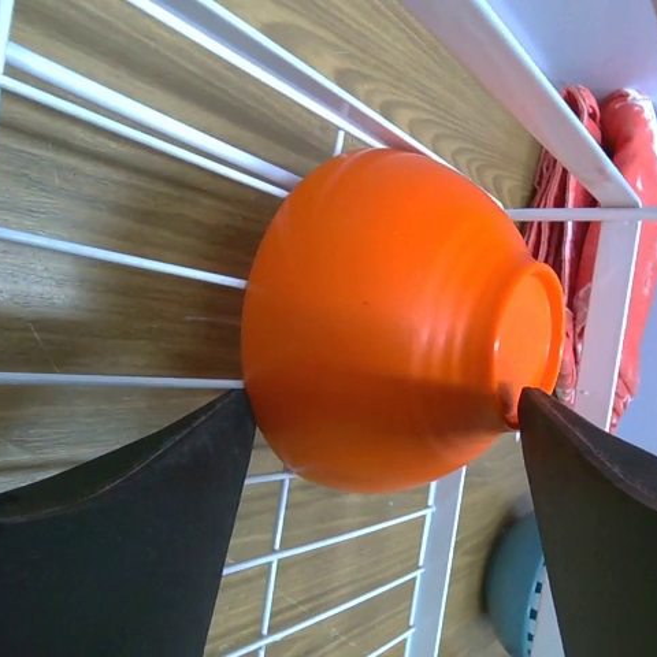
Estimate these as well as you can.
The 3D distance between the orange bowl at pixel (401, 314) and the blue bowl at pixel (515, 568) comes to 30.9 cm.
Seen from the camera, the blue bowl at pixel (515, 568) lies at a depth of 36.9 cm.
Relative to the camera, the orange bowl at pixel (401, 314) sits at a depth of 11.9 cm.
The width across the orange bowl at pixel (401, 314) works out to 8.5 cm.
